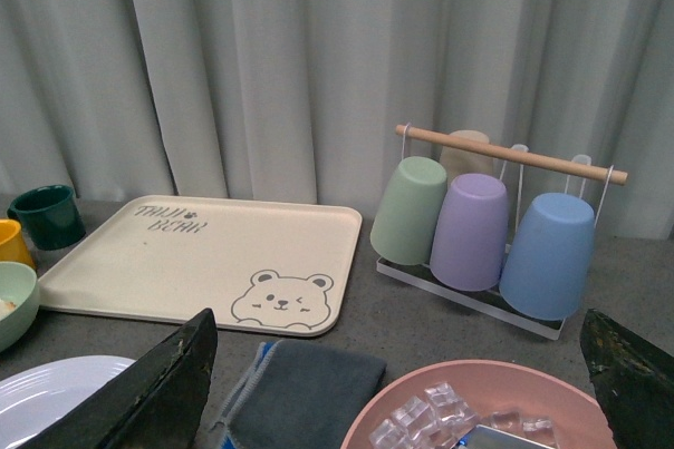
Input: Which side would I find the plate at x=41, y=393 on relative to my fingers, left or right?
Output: Left
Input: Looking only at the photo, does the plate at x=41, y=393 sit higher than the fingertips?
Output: No
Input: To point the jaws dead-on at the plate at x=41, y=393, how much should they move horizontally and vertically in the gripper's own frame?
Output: Left: 28.6 centimetres / down: 26.1 centimetres
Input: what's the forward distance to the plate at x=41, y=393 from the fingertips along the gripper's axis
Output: 18.5 centimetres
